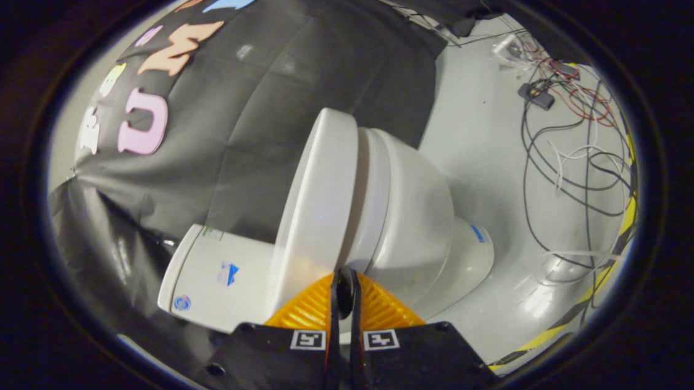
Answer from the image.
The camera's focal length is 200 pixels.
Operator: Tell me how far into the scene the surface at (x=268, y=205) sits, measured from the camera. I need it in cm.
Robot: 70.9
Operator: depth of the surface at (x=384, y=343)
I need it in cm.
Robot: 5.9
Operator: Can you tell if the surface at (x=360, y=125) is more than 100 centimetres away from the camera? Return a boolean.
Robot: false
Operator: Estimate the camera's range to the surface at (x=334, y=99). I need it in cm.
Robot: 60.3
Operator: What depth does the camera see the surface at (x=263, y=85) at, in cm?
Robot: 52.9
